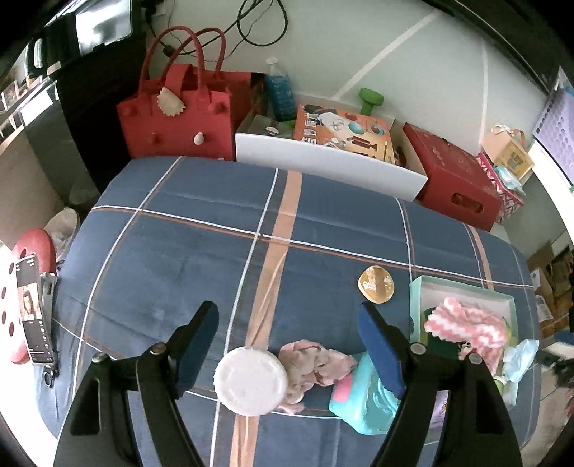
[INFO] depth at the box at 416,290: 261 millimeters
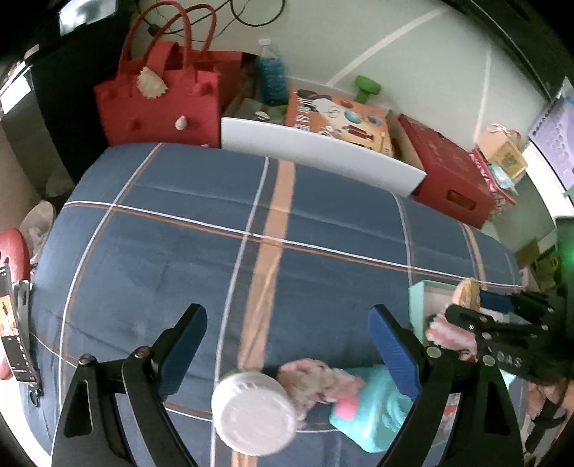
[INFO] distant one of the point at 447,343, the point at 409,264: the point at 409,264
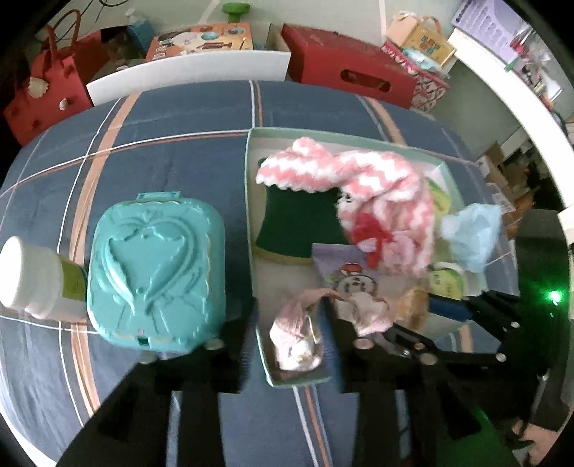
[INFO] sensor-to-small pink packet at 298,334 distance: 125 millimeters
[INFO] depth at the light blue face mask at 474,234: 170 millimeters
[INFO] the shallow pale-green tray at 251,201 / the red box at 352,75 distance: 454 millimeters
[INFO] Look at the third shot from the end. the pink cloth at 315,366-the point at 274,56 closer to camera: the pink cloth at 315,366
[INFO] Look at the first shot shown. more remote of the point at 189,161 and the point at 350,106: the point at 350,106
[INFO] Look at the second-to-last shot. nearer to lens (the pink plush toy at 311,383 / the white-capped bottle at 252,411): the white-capped bottle
